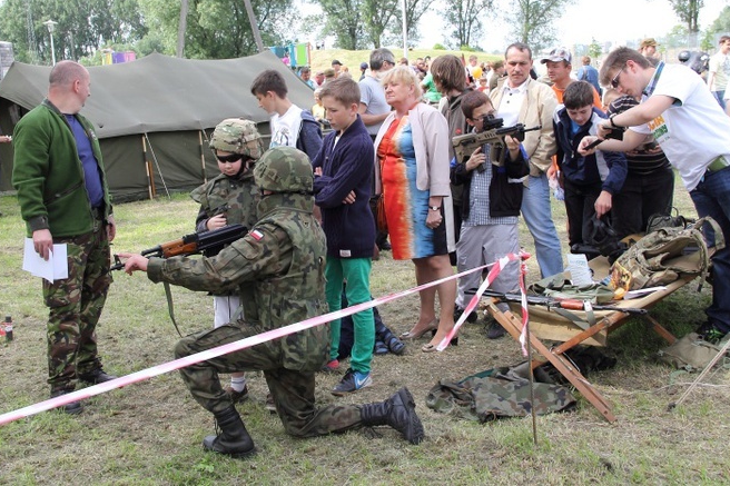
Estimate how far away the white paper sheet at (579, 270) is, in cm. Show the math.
Endpoints: (572, 253), (584, 286)
Physical size ≈ 24.0 cm
Size in pixels = √((584 - 572)² + (286 - 253)²) = 35 px
Focal length ≈ 710 px
Distance from the camera = focal length · physical size / size in pixels = 710 · 24.0 / 35 = 486.9 cm
